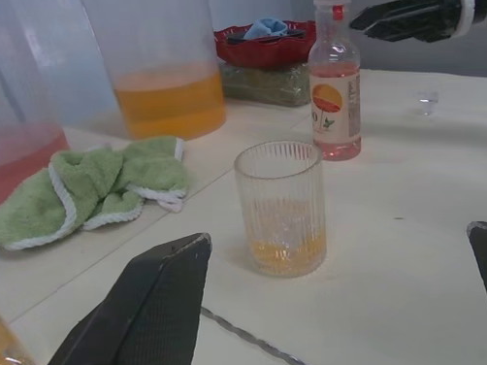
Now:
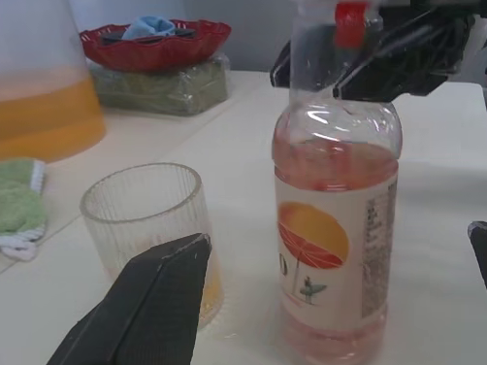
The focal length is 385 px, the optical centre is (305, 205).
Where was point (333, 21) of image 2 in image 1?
moved
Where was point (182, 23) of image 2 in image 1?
[293, 24]
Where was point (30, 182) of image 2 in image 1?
[174, 154]
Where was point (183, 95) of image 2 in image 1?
[293, 88]
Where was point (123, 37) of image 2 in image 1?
[245, 37]
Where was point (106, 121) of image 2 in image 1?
[227, 109]
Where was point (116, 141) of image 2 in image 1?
[236, 126]
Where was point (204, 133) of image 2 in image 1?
[308, 122]
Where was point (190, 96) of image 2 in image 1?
[299, 89]
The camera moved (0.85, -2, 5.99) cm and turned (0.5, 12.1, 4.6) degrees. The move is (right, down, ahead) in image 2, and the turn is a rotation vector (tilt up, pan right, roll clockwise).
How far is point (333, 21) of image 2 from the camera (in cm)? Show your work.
Same point in image 1: it moved, so can't triangulate
Depth by eye ≈ 14.2 cm
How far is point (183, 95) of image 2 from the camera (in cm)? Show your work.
Same point in image 1: (293, 88)
Lens distortion: small
Corrected for the turn = (293, 88) rotated by (-0.5, -12.1, -4.6) degrees = (200, 93)
Shift in x = 200 - 183 = 17 px
Pixels from centre = 200 - 305 = -105 px
Depth = (focal length * move right - pixels from centre * move ahead) / shift = (385 * 0.85 - (-105) * 5.99) / 17 = (327.25 - (-628.95)) / 17 = 956.2 / 17 = 56.2 cm
